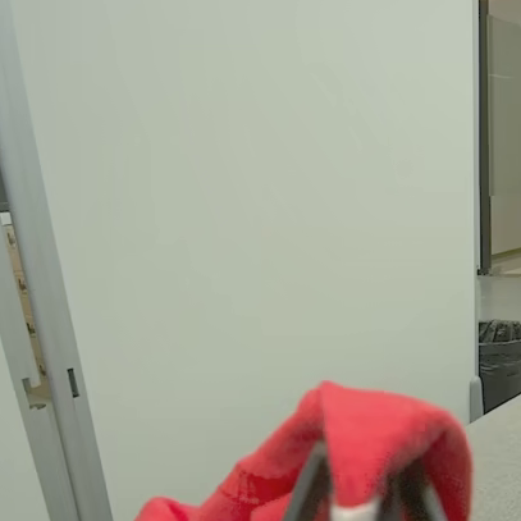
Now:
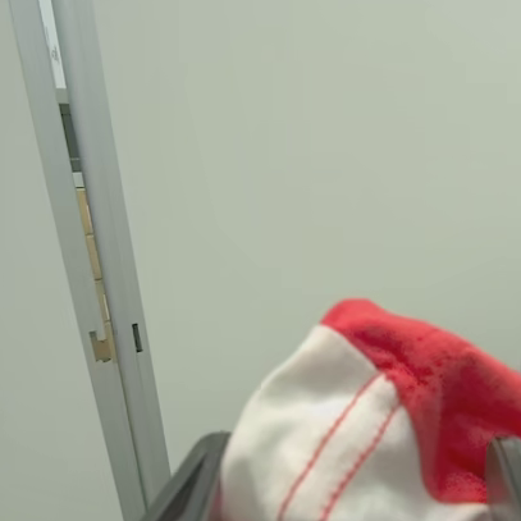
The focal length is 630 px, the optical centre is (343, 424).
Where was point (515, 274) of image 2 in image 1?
[457, 304]
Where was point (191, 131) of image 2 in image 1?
[124, 173]
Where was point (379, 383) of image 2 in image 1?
moved
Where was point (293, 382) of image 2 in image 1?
moved
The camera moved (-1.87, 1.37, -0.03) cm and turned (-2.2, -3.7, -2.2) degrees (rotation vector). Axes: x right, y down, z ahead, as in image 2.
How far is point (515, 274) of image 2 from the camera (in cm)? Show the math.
Same point in image 1: (457, 304)
Lens distortion: small
With the camera's turn undone = (457, 304) rotated by (2.2, 3.7, 2.2) degrees = (506, 282)
Parallax in x = 506 - 515 = -9 px, too small to triangulate
Depth by eye ≈ 131.7 cm
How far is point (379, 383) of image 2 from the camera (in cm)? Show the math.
Same point in image 1: it moved, so can't triangulate
Depth by eye ≈ 8.6 cm
